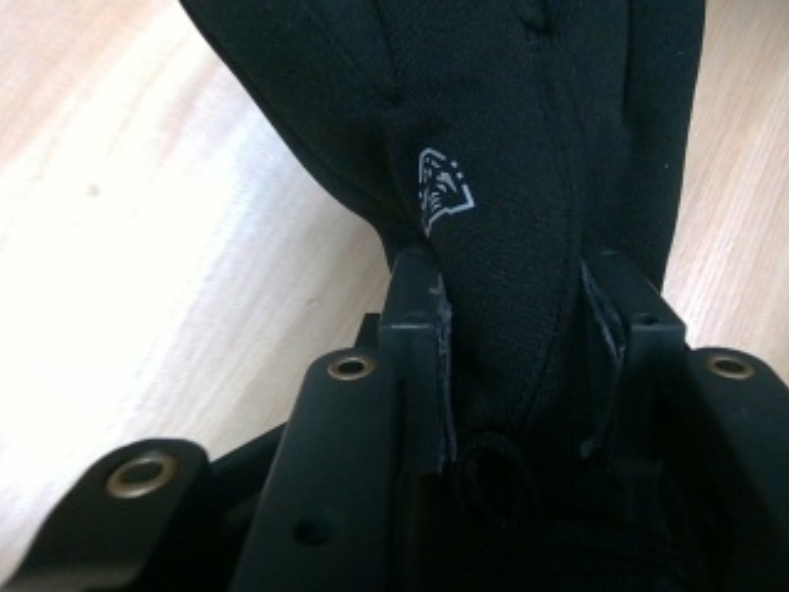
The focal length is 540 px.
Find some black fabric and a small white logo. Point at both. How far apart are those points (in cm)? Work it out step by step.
Black fabric: pixel (484, 117), depth ≈ 9.3 cm
Small white logo: pixel (447, 198), depth ≈ 9.5 cm
Gap in the image plane ≈ 1.5 cm
Depth gap = 9.5 - 9.3 = 0.2 cm
Straight-line distance = √(gap in the image plane² + depth gap²) = √(1.5² + 0.2²) = 1.5 cm
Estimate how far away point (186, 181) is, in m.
0.166
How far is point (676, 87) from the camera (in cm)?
10.0
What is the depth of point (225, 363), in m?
0.154
